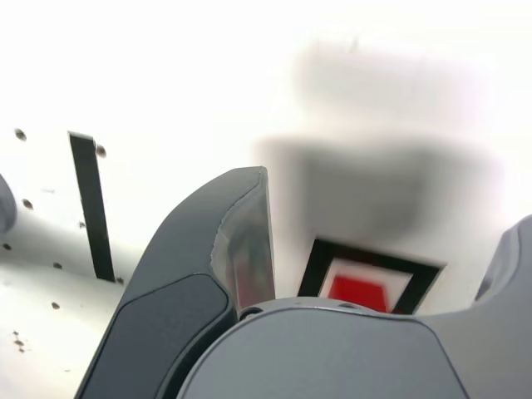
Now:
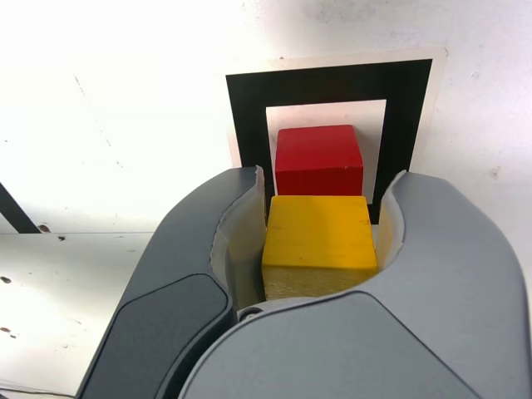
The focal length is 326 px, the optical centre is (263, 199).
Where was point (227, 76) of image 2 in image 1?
[316, 237]
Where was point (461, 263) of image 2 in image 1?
out of view
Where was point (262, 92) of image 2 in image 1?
[334, 251]
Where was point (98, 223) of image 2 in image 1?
hidden
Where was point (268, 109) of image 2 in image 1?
[333, 260]
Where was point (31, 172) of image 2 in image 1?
[139, 244]
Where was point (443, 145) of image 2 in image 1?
[436, 311]
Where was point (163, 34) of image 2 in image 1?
[287, 205]
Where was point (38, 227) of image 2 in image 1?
[116, 278]
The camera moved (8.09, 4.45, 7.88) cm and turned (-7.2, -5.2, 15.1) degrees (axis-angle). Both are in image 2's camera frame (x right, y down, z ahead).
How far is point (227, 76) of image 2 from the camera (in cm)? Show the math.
In image 1: (316, 237)
Lens distortion: small
Corrected for the turn = (316, 237) rotated by (7.2, 5.2, -15.1) degrees = (349, 177)
Parallax in x = 349 - 227 = 122 px
Pixels from centre = 349 - 263 = 86 px
Depth = (focal length * move right - pixels from centre * move ahead) / parallax = (326 * 8.09 - 86 * 7.88) / 122 = (2637.34 - 677.68) / 122 = 1959.66 / 122 = 16.1 cm
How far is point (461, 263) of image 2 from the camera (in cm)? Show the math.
In image 1: out of view, so can't triangulate
Depth ≈ 6.5 cm
